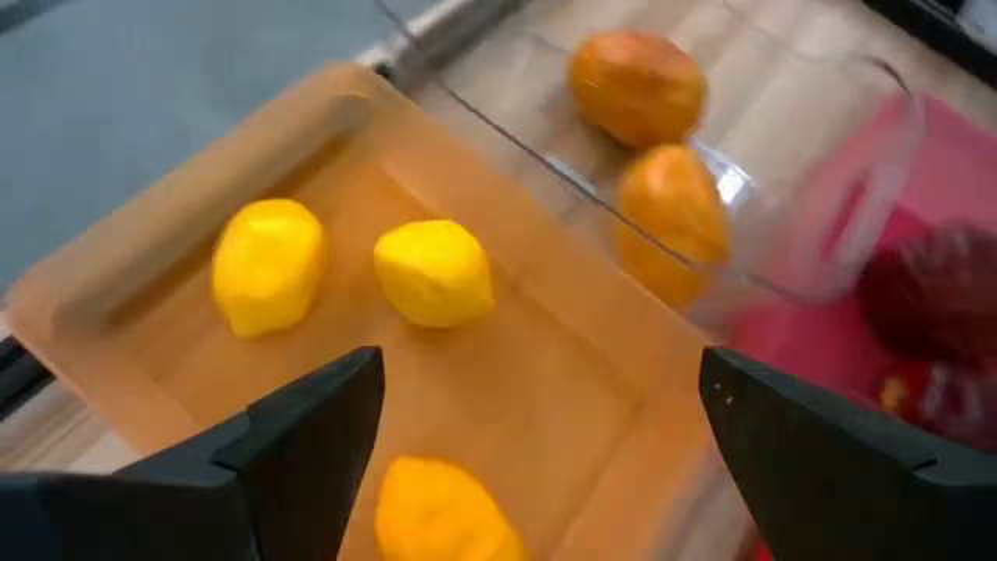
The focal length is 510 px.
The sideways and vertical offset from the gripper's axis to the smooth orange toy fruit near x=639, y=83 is 3 in to the right and 3 in up.
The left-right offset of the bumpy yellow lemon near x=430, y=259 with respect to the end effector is 2 in to the left.
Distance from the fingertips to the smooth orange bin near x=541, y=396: 7 in.
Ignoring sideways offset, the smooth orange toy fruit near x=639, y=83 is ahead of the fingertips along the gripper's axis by 9 in.
